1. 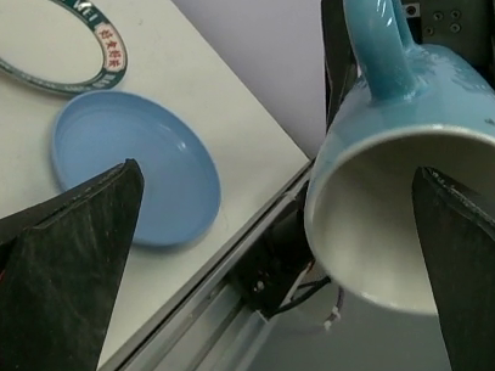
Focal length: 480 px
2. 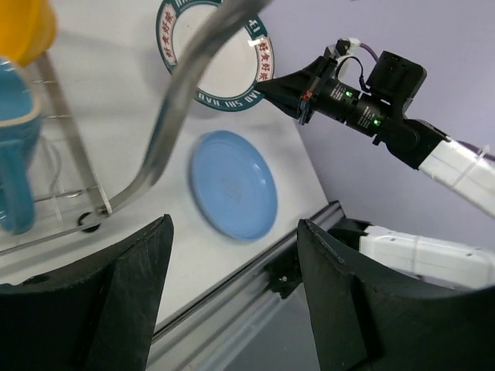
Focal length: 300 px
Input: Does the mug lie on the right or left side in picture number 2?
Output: left
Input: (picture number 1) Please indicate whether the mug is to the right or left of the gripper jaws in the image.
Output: right
